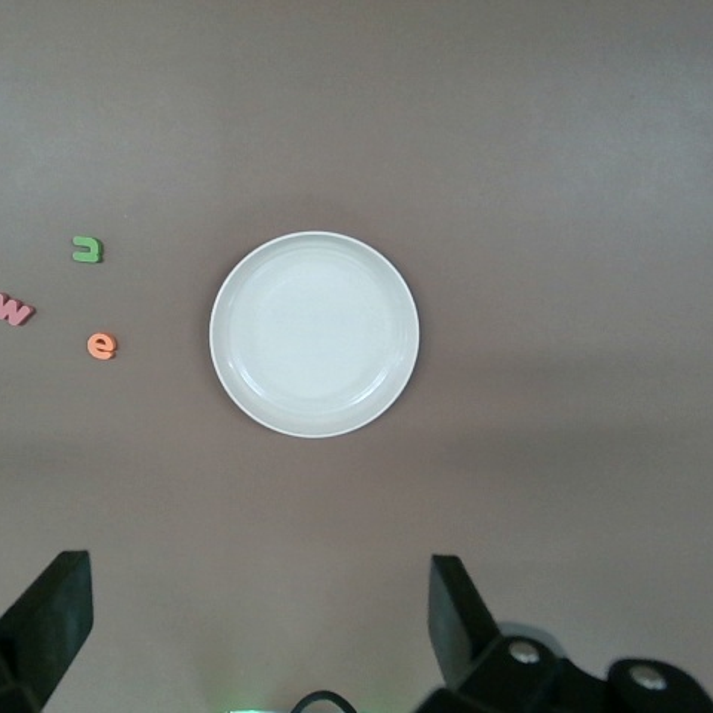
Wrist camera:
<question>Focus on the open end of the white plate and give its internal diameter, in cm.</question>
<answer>19</answer>
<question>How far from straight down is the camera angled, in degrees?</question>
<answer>13</answer>
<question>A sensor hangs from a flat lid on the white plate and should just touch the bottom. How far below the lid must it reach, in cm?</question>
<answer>2</answer>
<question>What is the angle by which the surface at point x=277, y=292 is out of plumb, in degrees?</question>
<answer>86</answer>
